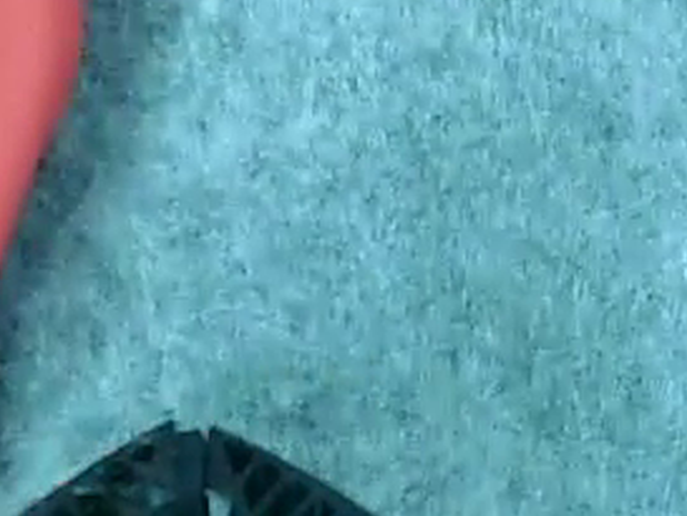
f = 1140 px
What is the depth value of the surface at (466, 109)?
Depth: 18.4 centimeters.

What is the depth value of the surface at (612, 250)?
Depth: 19.0 centimeters.

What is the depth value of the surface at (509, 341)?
Depth: 18.0 centimeters.

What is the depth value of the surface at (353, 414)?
Depth: 16.9 centimeters.

